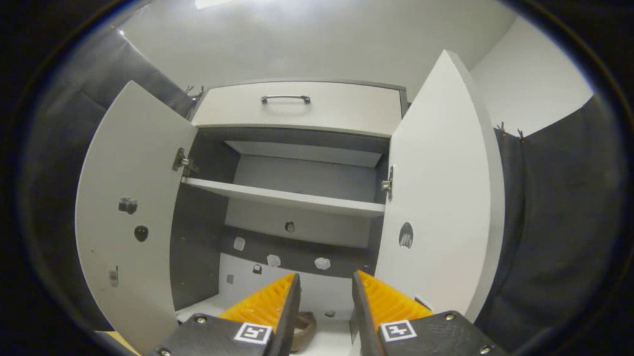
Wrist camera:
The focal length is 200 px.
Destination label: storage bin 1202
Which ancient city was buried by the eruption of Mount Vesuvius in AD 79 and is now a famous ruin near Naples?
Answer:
Pompeii
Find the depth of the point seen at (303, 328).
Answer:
39.3 centimeters
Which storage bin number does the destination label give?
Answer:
Bin 1202
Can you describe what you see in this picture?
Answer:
A white and dark grey cabinet with a drawer at the top stands with both doors open, and two orange-and-black gripper fingers with square markers reach in from the bottom of the view.
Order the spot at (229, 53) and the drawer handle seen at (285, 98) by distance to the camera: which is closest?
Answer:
The drawer handle seen at (285, 98)
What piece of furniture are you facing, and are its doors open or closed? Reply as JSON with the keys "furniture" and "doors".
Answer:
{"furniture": "cabinet", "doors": "open"}
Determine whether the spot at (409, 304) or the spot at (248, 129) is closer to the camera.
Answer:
The spot at (409, 304)
